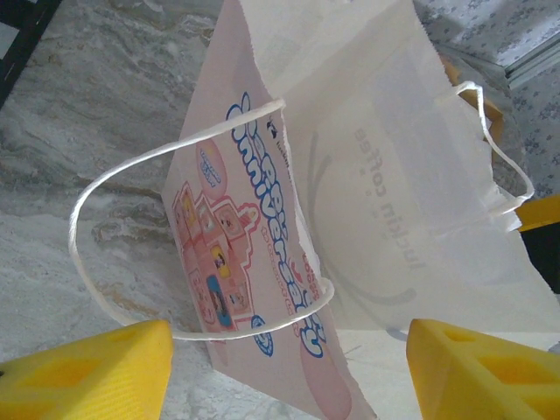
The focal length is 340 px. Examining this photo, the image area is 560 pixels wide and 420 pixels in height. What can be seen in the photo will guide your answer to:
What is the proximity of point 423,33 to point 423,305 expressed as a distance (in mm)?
180

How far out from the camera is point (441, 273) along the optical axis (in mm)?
228

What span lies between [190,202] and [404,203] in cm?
17.5

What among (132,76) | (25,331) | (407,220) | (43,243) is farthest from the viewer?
(132,76)

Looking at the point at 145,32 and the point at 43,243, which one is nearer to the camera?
the point at 43,243

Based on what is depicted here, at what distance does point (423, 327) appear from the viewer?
0.083 metres

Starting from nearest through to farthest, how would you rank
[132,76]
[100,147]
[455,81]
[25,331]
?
[25,331] → [100,147] → [132,76] → [455,81]

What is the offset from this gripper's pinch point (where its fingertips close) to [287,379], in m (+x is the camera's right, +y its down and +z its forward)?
(0.001, 0.069, 0.118)

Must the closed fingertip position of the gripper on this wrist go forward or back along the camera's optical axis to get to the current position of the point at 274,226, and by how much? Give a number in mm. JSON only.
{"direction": "forward", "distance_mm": 94}

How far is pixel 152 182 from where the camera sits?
0.405 metres

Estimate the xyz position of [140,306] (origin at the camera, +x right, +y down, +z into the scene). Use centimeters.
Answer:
(-15.3, 10.2, 36.3)

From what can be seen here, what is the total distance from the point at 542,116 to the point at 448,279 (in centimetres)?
79.8

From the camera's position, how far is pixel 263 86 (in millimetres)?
139

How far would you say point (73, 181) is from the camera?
371 mm

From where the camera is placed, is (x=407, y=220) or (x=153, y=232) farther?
(x=153, y=232)

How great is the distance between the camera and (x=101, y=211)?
37.4 cm

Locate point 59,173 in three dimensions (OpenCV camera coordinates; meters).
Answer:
(-0.243, -0.040, 0.368)

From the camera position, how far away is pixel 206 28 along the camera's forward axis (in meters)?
0.497

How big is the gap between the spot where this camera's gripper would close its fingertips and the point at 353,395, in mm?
64

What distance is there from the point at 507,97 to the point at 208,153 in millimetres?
816

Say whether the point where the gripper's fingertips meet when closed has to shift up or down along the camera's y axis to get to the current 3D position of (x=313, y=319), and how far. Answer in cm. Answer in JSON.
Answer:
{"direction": "down", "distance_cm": 1.9}

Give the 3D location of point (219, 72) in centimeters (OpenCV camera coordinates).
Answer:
(-3.5, -7.3, 18.1)

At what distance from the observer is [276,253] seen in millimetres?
190

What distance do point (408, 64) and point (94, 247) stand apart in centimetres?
34.2

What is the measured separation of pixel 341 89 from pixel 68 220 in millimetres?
305

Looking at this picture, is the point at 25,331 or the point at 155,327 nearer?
the point at 155,327

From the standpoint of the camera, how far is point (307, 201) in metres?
0.344
